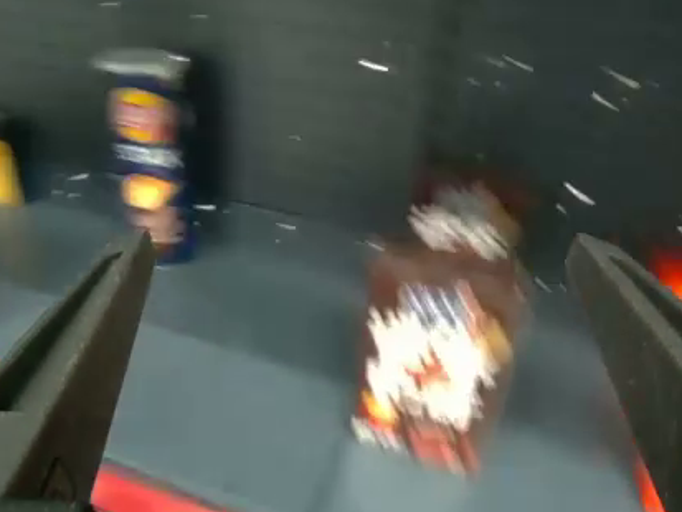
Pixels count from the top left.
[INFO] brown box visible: yes
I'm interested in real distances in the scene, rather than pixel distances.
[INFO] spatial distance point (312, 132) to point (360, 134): 4.8 centimeters
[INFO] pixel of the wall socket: can't see any wall socket
